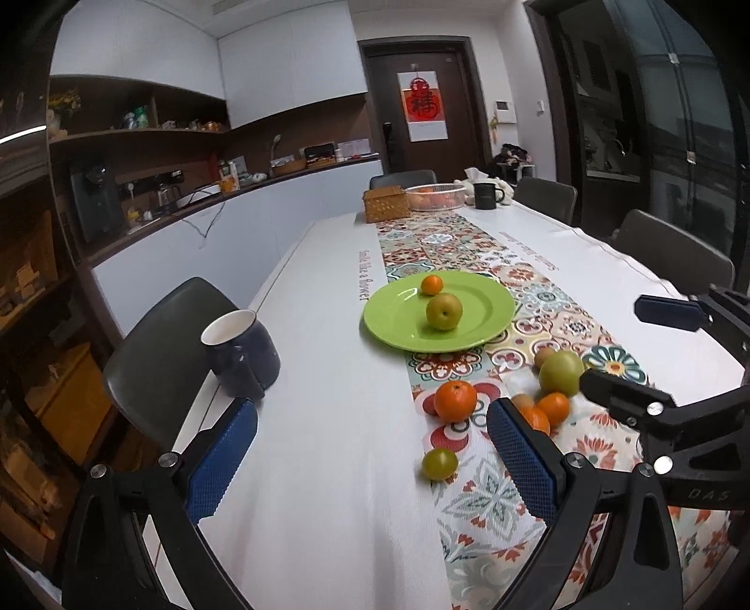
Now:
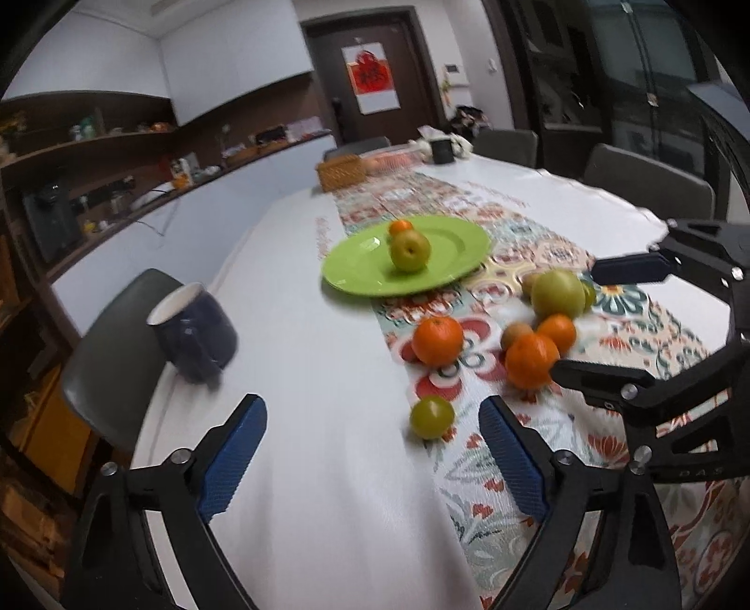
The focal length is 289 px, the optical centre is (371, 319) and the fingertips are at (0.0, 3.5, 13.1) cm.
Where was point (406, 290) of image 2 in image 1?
[435, 349]
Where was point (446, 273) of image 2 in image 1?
[473, 338]
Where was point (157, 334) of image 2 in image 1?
[209, 353]
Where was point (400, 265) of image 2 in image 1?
[433, 324]
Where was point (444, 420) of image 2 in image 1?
[449, 467]
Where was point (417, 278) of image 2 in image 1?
[446, 338]
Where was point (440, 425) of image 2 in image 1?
[445, 471]
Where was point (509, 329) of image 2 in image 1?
[515, 398]
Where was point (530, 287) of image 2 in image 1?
[541, 363]
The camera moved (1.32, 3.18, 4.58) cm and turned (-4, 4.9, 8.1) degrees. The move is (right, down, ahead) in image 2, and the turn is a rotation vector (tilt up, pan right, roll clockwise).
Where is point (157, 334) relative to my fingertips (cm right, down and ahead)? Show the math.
Match in image 1: (209, 353)
Lens distortion: too large to triangulate
Estimated depth ≈ 23.9 cm
Right of the camera ≈ -22.2 cm
Down from the camera ≈ 1.6 cm
From the fingertips = (right, down, depth) - fingertips = (-22.2, 1.6, 23.9) - (0.0, 3.5, 13.1) = (-22.2, -1.9, 10.8) cm
Between the fingers? no
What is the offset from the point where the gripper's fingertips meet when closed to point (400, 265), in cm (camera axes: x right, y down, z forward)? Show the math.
Match in image 1: (433, 324)
Lens distortion: small
Without the rotation = (433, 324) rotated by (4, -4.9, -8.1) degrees = (406, 297)
Shift in y = 297 - 265 = 32 px
Pixels from centre = 297 - 319 = -22 px
Depth = (focal length × move down - pixels from centre × move ahead) / shift = (289 × 3.18 - (-22) × 4.58) / 32 = (919.02 - (-100.76)) / 32 = 1019.78 / 32 = 31.9 cm
Right of the camera = (x - centre x) × depth / focal length = (400 - 371) × 31.9 / 289 = 3.2 cm
Down from the camera = (y - centre y) × depth / focal length = (265 - 319) × 31.9 / 289 = -6.0 cm
From the fingertips = (right, down, depth) - fingertips = (3.2, -6.0, 31.9) - (0.0, 3.5, 13.1) = (3.2, -9.5, 18.8) cm
Between the fingers? no
